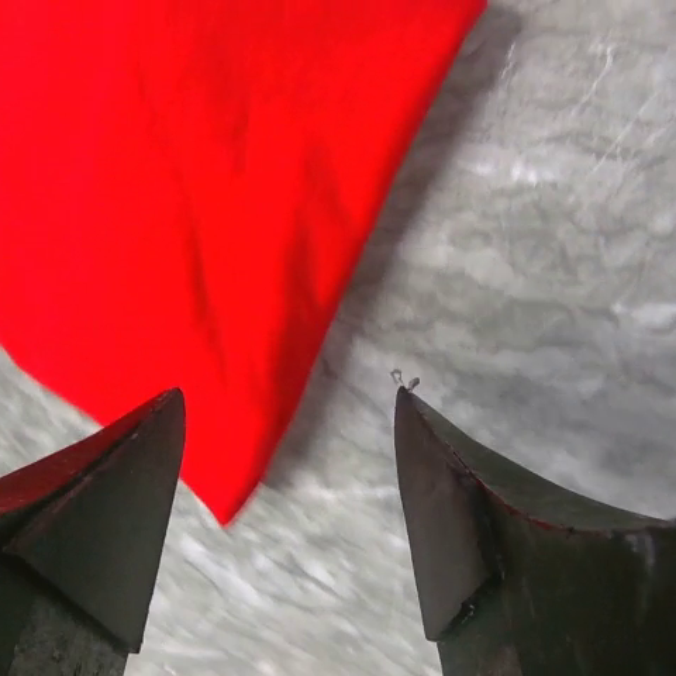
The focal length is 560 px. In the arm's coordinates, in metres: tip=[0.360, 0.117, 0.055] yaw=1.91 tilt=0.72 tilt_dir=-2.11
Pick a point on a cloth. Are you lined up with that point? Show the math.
Cloth: pixel (134, 189)
Spot straight below the gripper: (356, 352)
Error right in the picture: about -0.074 m
Error up in the picture: about 0.052 m
Picture right, in the arm's axes = (cos(yaw), sin(yaw)) = (cos(1.91), sin(1.91)) = (-0.333, 0.943)
Picture up, in the arm's axes = (-sin(yaw), cos(yaw)) = (-0.943, -0.333)
Move = error right * picture right + error up * picture up = -0.074 * (-0.333, 0.943) + 0.052 * (-0.943, -0.333) = (-0.024, -0.087) m
Goal = tip + move = (0.360, 0.117) + (-0.024, -0.087) = (0.336, 0.030) m
Distance to move = sqrt((-0.024)^2 + (-0.087)^2) = 0.090 m
Lined up (within 0.02 m)? 0.090 >= 0.02, so no
